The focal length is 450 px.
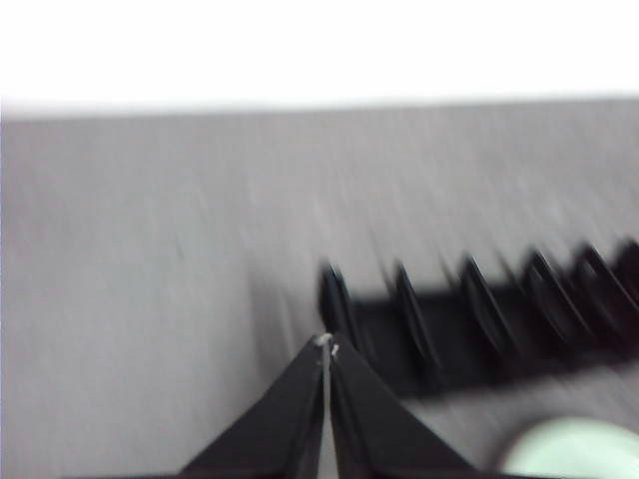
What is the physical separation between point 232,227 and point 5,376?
0.27 meters

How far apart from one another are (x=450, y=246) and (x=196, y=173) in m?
0.35

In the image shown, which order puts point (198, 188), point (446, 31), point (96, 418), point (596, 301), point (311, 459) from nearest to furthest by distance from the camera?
point (311, 459)
point (96, 418)
point (596, 301)
point (198, 188)
point (446, 31)

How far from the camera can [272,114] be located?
721 mm

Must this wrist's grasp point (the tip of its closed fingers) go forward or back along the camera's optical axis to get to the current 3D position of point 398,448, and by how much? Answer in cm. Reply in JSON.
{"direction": "back", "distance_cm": 5.1}

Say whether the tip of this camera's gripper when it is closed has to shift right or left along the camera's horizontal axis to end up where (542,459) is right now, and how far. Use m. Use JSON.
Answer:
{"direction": "right", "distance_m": 0.194}

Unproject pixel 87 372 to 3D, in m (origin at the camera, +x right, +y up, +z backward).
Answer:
(-0.222, -0.123, -0.423)

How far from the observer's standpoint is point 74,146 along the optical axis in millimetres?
626

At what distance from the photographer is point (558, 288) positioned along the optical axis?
18.04 inches

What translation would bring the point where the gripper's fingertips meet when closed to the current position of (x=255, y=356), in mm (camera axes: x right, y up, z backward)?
(-72, -86, -327)

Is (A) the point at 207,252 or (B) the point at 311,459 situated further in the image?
(A) the point at 207,252

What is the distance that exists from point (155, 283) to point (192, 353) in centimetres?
9.7

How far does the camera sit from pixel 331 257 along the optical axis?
1.785 ft

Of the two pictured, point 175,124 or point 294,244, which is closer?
point 294,244

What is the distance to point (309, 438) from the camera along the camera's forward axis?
0.09 m

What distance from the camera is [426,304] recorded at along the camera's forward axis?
497 millimetres

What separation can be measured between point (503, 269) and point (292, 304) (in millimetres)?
265

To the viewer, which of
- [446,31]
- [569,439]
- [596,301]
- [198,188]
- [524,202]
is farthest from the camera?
[446,31]

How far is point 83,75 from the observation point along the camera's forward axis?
64.5cm

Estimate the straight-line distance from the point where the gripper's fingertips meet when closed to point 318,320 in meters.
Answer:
0.37

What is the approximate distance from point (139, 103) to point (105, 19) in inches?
5.07

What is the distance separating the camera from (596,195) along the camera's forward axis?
26.38 inches

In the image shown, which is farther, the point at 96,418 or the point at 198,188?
the point at 198,188

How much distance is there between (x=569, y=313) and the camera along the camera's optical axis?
453mm

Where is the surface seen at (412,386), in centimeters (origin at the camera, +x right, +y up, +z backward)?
(8.2, -14.1, -43.5)

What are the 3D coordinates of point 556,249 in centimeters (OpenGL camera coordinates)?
(29.7, -1.3, -59.0)

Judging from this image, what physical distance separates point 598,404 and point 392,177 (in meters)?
0.37
